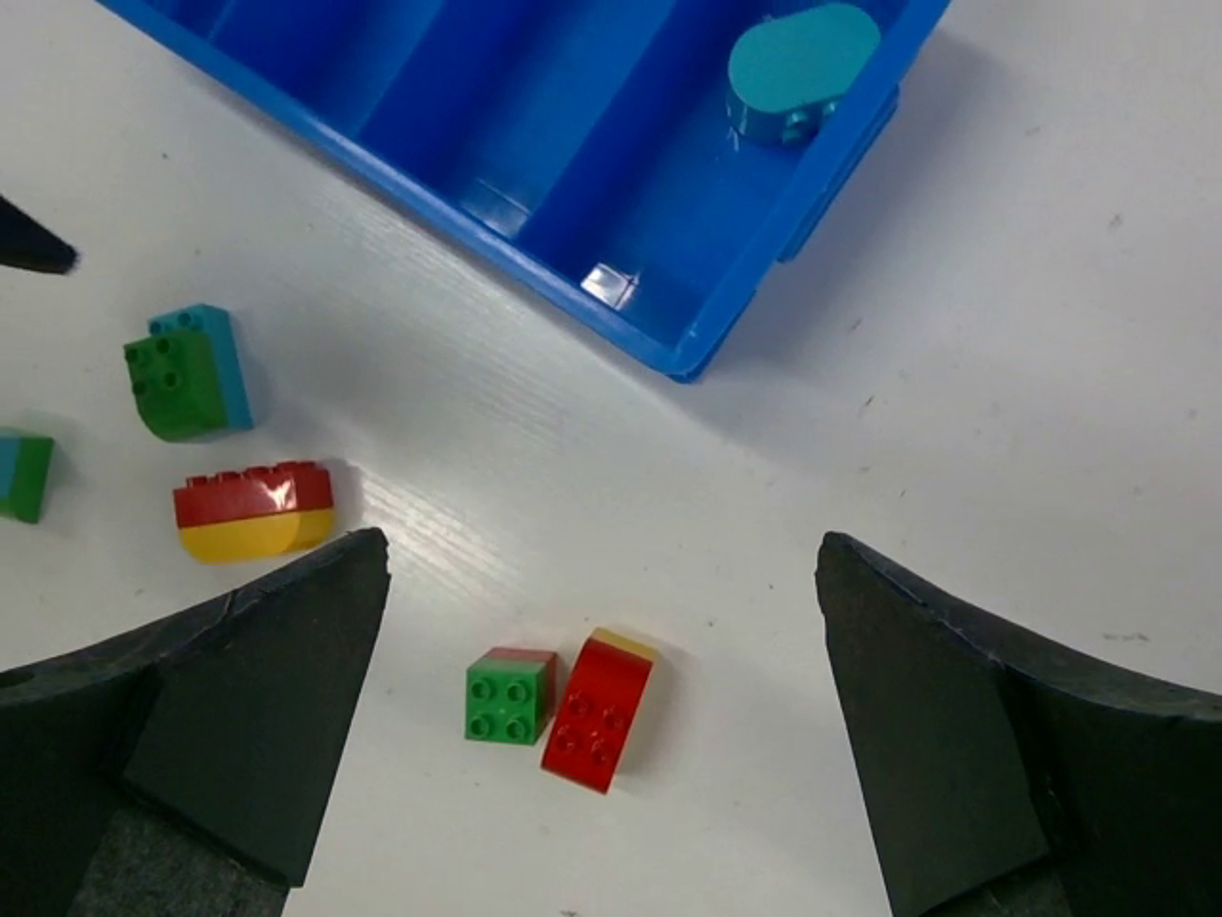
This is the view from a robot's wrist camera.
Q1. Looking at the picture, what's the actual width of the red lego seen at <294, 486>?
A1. 2 cm

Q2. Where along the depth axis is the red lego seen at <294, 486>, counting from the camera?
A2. 34 cm

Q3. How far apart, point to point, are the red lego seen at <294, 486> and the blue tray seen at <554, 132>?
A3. 21 cm

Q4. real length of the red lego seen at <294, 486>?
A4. 7 cm

